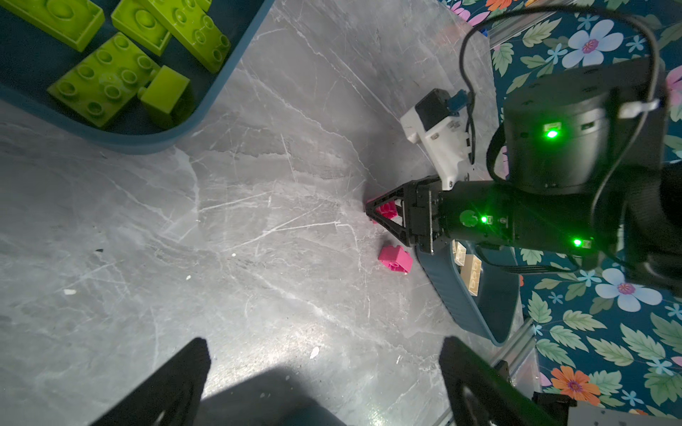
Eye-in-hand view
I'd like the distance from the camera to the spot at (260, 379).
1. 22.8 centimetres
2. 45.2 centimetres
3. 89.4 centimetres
1.
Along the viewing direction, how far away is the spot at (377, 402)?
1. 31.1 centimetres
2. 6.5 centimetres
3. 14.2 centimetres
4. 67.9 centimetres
1.
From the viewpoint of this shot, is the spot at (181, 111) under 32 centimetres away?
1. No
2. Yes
2.
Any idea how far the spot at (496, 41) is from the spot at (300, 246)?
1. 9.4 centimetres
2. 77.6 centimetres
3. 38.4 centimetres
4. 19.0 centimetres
2.
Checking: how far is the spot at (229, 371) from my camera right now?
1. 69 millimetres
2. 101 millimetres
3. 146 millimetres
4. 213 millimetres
4.
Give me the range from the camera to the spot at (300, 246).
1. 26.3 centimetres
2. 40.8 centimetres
1.
